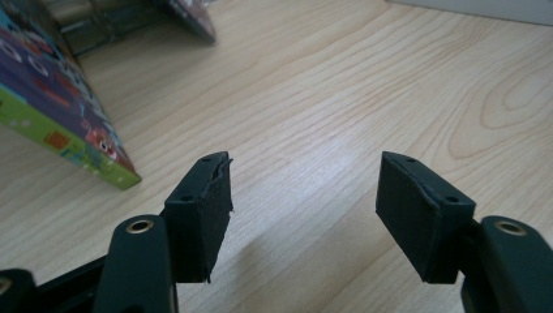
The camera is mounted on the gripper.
The segment joining the surface at (239, 284) and the surface at (301, 17) has a length of 0.203m.
The extra depth of the surface at (311, 18) over the surface at (369, 179) is 0.091m.
The surface at (72, 137) has a depth from the camera of 0.106m.
Between the surface at (301, 17) and the surface at (239, 284), the lens is nearest to the surface at (239, 284).
The depth at the surface at (89, 239) is 0.124m.
By my estimate, the surface at (127, 192) is 0.138m from the camera.
The segment joining the surface at (127, 192) and the surface at (72, 137) has a length of 0.040m.
The distance of the surface at (89, 239) from the surface at (311, 18) is about 0.209m.
